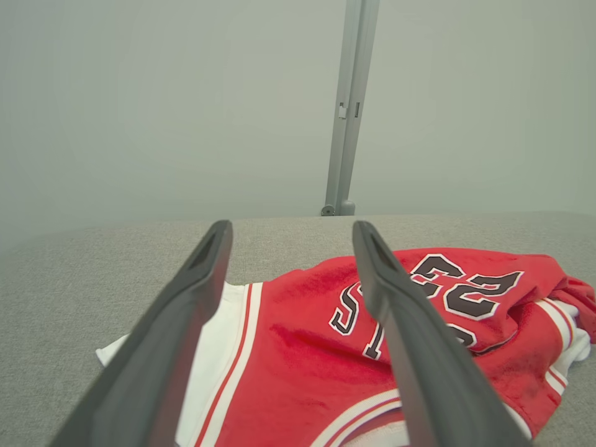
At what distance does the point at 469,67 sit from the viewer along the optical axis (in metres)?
0.698

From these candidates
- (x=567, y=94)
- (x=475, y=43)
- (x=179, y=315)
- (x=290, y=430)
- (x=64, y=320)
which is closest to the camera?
(x=179, y=315)

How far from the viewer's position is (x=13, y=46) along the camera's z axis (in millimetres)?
521

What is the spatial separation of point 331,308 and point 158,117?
22.60 inches

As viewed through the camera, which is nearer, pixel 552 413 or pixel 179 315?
pixel 179 315

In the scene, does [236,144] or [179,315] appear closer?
[179,315]

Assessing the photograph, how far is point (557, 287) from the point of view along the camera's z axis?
0.281m

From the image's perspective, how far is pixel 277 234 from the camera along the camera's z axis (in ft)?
1.432

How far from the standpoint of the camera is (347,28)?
61.2cm

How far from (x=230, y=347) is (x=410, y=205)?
2.397ft

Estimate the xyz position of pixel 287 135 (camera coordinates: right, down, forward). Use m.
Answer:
(-0.024, -0.207, 0.699)

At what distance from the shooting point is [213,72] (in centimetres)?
60.9

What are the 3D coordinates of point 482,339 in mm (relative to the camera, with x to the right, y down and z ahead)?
(135, 86, 229)

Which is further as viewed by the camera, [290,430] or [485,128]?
[485,128]

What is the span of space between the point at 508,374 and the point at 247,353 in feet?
0.645

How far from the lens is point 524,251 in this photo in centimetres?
43.9

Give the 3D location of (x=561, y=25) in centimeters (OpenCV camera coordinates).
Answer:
(60.5, -45.5, 67.4)

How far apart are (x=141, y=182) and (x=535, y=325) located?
744 mm

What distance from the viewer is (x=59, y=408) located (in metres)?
0.213

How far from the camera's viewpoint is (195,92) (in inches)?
24.49

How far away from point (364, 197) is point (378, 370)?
2.048ft

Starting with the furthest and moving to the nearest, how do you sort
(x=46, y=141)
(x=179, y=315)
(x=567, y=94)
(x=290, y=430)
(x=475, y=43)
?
(x=567, y=94)
(x=475, y=43)
(x=46, y=141)
(x=290, y=430)
(x=179, y=315)

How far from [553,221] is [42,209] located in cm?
108.6
